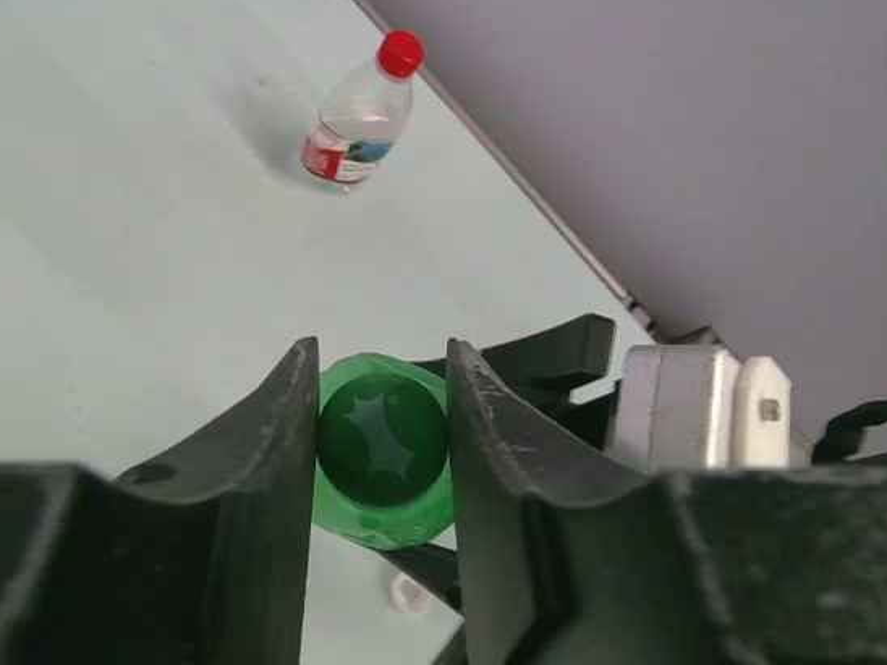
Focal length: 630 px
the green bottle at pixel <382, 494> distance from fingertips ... 3.2 cm.
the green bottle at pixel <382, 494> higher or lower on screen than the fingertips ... Lower.
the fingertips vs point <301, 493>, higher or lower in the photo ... Higher.
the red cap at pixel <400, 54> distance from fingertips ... 35.1 cm.
